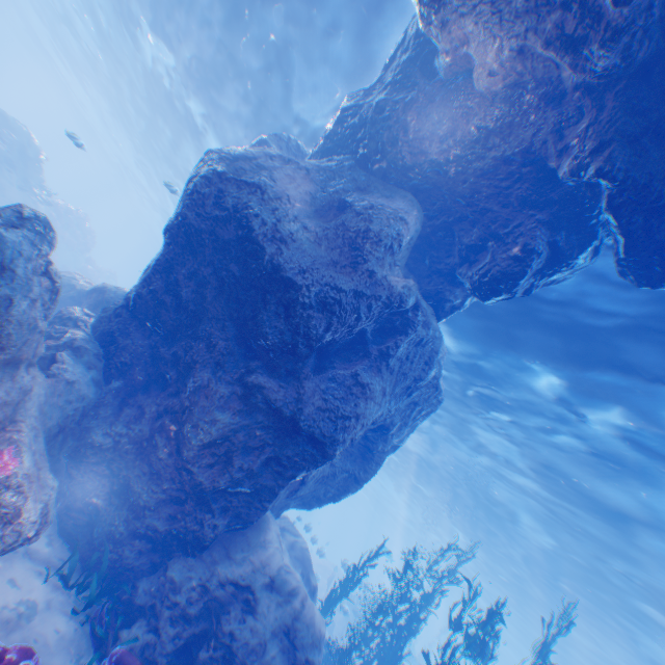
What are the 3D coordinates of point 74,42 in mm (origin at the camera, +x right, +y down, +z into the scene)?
(-23576, -26517, 30359)

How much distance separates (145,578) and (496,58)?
1128cm

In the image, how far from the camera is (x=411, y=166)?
7.60 meters

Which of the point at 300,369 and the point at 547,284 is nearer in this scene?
the point at 300,369

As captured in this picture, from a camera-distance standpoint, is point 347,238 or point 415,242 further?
point 415,242

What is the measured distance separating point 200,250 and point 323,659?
1471cm

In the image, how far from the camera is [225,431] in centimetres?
643

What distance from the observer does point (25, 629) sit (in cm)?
482

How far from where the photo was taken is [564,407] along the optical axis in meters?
11.7

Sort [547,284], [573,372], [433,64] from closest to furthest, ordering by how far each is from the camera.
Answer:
[433,64]
[547,284]
[573,372]

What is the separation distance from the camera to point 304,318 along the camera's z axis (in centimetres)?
684

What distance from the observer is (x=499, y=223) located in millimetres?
7297

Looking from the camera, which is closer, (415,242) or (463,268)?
(463,268)

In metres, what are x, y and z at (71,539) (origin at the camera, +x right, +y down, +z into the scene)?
(-5.28, 4.19, 6.72)

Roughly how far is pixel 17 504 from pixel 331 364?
5.66m

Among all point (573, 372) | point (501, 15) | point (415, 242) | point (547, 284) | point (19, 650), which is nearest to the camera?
point (19, 650)

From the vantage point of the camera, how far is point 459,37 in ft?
17.8

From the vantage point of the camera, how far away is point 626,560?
1409 cm

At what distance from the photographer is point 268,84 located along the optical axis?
1353cm

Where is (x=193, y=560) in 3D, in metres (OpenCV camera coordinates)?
(-2.75, 4.53, 6.60)

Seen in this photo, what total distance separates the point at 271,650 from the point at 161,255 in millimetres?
8251

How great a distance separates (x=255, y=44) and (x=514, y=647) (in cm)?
6006

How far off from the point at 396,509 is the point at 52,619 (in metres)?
45.0
